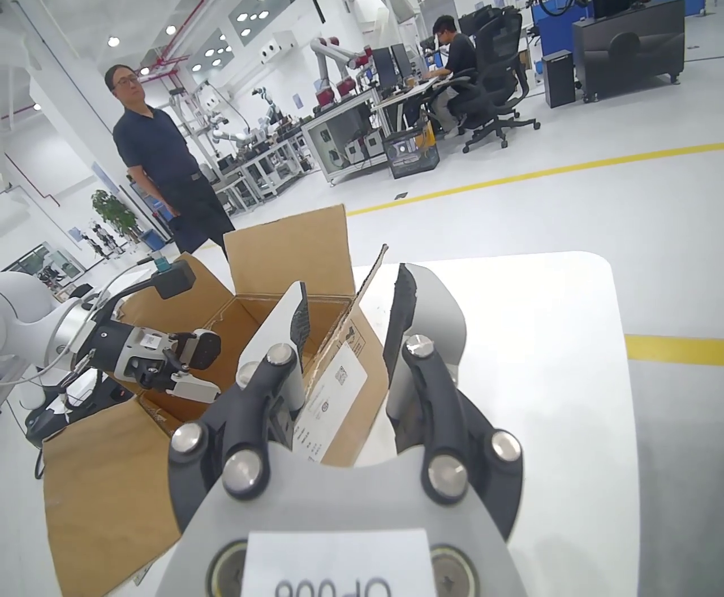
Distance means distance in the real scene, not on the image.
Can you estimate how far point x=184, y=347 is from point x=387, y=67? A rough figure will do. 11 feet
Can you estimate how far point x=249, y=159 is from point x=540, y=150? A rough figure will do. 14 feet
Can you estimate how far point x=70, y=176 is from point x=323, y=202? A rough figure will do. 19 feet
